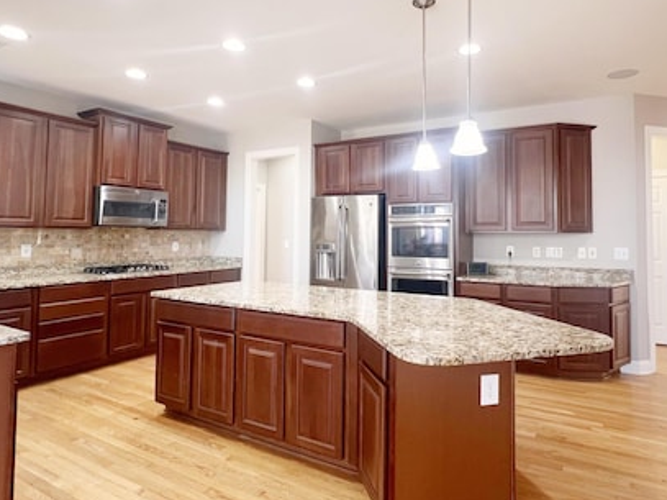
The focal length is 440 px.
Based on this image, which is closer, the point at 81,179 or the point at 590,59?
the point at 590,59

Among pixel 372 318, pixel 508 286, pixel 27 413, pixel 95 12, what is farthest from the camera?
pixel 508 286

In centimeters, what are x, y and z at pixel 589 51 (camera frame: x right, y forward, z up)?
(192, 302, 149)

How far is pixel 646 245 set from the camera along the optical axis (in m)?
3.94

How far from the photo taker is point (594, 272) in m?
4.08

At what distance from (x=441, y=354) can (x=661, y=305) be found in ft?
16.1

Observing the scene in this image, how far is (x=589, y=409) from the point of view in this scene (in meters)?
3.20

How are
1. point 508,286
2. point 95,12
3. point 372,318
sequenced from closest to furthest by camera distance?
point 372,318 → point 95,12 → point 508,286

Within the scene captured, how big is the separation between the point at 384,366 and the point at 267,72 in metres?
2.81

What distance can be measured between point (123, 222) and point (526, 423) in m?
4.17

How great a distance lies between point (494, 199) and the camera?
434cm

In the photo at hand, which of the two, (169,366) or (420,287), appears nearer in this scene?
(169,366)

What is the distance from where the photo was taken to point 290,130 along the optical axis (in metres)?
5.51

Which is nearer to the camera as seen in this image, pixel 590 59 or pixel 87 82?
pixel 590 59

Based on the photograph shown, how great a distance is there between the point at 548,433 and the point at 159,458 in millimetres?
2384

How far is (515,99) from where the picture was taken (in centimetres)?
419

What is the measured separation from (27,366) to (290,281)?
3.27m

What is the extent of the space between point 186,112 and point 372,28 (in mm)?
2999

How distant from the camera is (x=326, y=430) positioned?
243 centimetres

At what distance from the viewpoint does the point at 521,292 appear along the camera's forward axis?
4006 mm

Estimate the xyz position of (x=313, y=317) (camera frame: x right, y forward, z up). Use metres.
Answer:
(-0.09, 2.41, -0.35)

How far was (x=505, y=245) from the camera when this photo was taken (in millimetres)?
4602

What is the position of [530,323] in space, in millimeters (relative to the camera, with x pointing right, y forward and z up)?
(920, 1988, -338)
